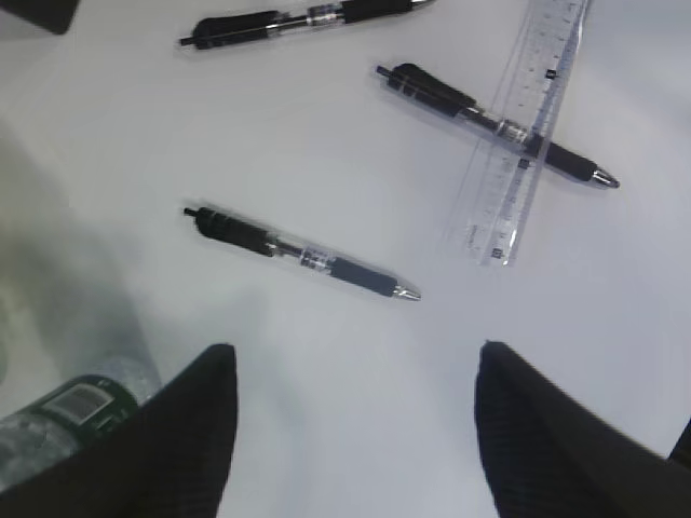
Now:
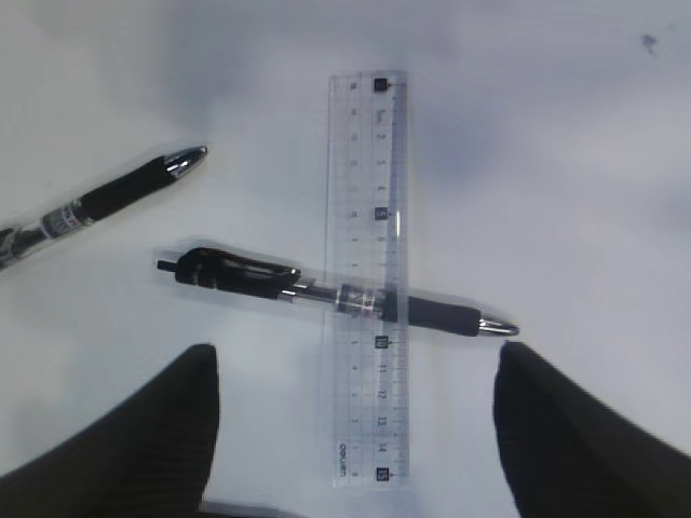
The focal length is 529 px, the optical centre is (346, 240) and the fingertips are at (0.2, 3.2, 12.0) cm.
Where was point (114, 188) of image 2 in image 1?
[369, 2]
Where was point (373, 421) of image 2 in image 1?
[501, 215]
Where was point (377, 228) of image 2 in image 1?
[545, 84]
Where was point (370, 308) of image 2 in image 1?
[521, 139]
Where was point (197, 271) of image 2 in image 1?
[404, 80]
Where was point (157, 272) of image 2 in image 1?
[374, 74]
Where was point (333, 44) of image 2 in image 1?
out of view
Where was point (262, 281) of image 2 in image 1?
[450, 99]
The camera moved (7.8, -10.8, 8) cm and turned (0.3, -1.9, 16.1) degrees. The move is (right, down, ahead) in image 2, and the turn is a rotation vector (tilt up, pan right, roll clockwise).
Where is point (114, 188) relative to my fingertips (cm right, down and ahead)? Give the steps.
In image 1: (369, 2)
Lens distortion: small
With the camera's turn undone = (369, 2) rotated by (-0.3, 1.9, -16.1) degrees = (320, 6)
Parallax in x = 320 - 114 = 206 px
Pixels from centre = 320 - 346 = -26 px
Depth = (focal length · move right - pixels from centre · move ahead) / parallax = (529 · 7.8 - (-26) · 8) / 206 = (4126.2 - (-208)) / 206 = 4334.2 / 206 = 21.0 cm
Right of the camera ≈ -9.1 cm
Down from the camera ≈ -2.1 cm
From the fingertips = (right, down, depth) - fingertips = (-9.1, -2.1, 21.0) - (0.2, 3.2, 12.0) = (-9.3, -5.3, 9.0) cm
If I closed now, would that point be between the fingertips? no
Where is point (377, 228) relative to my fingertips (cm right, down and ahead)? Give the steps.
In image 1: (545, 84)
Lens distortion: small
With the camera's turn undone = (545, 84) rotated by (-0.3, 1.9, -16.1) degrees = (513, 33)
Parallax in y = 33 - 228 = -195 px
Pixels from centre = 33 - 240 = -207 px
Depth = (focal length · move down - pixels from centre · move ahead) / parallax = (529 · (-10.8) - (-207) · 8) / (-195) = (-5713.2 - (-1656)) / (-195) = -4057.2 / (-195) = 20.8 cm
Right of the camera = (x - centre x) · depth / focal length = (377 - 346) · 20.8 / 529 = 1.2 cm
Down from the camera = (y - centre y) · depth / focal length = (228 - 240) · 20.8 / 529 = -0.5 cm
From the fingertips = (right, down, depth) - fingertips = (1.2, -0.5, 20.8) - (0.2, 3.2, 12.0) = (1.0, -3.7, 8.8) cm
If I closed now, would that point be between the fingertips? no
